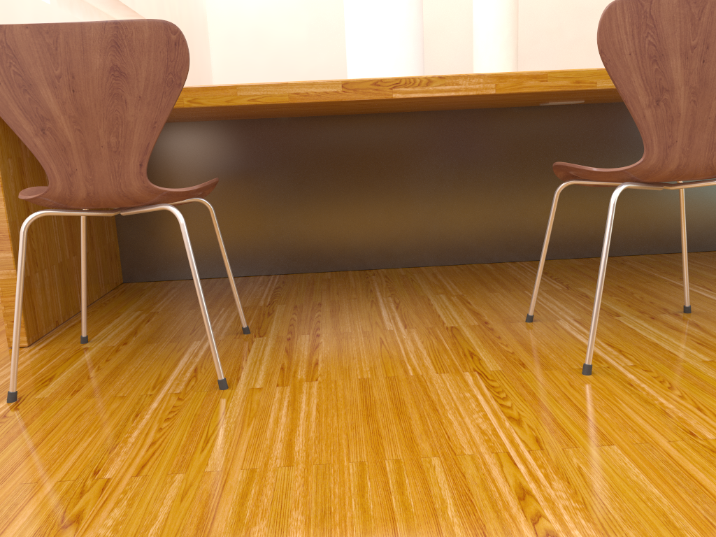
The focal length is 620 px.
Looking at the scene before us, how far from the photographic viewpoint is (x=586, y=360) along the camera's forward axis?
120 cm

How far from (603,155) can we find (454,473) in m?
1.71

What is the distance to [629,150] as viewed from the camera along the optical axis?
2.24 metres

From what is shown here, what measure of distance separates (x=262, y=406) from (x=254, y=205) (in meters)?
1.21

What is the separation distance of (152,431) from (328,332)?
0.59 m

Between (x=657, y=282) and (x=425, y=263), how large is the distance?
0.78m

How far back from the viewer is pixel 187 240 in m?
1.19

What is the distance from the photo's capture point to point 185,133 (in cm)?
216

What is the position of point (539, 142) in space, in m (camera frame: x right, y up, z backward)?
(0.65, 0.45, -2.22)

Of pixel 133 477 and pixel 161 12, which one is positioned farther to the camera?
pixel 161 12

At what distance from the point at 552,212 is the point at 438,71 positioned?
6.48 metres

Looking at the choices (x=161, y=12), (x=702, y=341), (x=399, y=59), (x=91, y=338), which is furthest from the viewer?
(x=161, y=12)

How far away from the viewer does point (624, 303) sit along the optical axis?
168cm

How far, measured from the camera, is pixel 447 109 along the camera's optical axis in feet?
6.99

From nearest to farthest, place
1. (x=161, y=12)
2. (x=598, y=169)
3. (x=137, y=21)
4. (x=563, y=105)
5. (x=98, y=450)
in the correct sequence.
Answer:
(x=98, y=450) < (x=137, y=21) < (x=598, y=169) < (x=563, y=105) < (x=161, y=12)

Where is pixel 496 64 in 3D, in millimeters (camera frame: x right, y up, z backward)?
(1310, 1923, -5851)

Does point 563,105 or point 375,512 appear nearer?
point 375,512

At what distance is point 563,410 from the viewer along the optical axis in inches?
41.5

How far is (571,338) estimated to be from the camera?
1.42 metres

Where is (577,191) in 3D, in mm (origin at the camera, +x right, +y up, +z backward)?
(801, 282, -2260)

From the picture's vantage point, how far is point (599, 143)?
223 cm

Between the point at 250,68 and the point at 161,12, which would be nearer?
the point at 161,12

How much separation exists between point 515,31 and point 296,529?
233 inches
